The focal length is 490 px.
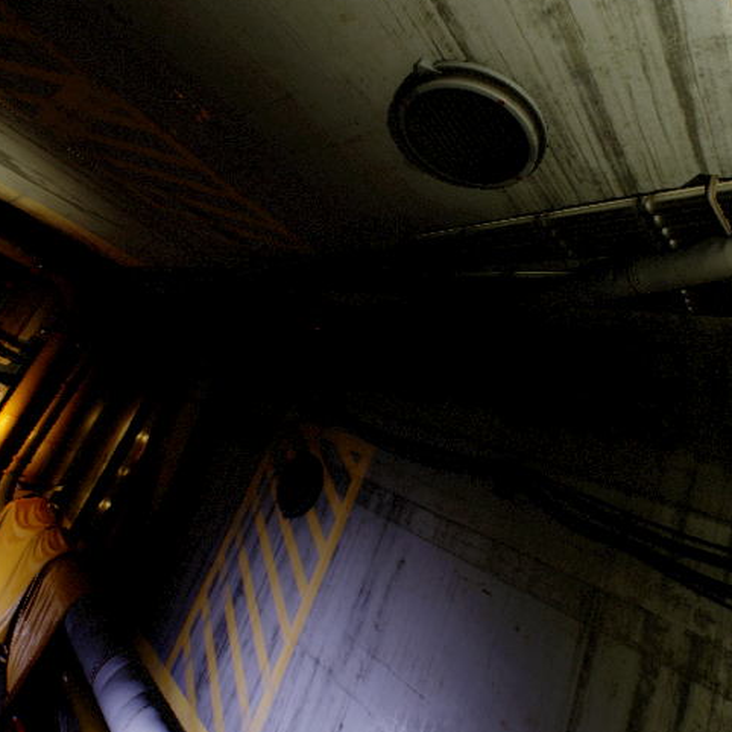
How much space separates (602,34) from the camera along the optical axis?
169 centimetres

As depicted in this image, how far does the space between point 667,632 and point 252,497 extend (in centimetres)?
536

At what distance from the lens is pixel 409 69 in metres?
2.25

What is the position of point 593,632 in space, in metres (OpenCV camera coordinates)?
(1.82, 2.09, 3.99)

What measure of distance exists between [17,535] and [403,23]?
1006cm

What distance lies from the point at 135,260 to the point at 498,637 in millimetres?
8892

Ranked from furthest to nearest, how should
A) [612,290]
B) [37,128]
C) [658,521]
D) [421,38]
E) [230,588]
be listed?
[230,588] → [37,128] → [658,521] → [612,290] → [421,38]

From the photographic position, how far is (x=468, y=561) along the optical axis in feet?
16.0

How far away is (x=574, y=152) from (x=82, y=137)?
4.79 metres

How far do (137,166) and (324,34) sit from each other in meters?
3.45

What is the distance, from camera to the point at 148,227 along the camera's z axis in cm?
699

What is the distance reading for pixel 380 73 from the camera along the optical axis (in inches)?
93.0

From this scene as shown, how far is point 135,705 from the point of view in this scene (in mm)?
5396

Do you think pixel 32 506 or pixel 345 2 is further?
pixel 32 506

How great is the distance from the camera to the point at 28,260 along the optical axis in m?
9.72

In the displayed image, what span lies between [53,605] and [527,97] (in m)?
8.33

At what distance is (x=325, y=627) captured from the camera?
5.68 m

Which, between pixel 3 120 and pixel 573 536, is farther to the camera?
pixel 3 120

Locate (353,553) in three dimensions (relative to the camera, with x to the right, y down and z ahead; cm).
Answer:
(-12, 210, 583)

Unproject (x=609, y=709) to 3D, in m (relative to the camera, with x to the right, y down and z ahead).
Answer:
(1.81, 2.50, 3.75)

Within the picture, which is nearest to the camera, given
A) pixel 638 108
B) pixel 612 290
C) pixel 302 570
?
pixel 638 108

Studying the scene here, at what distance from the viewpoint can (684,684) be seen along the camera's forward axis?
11.5 feet
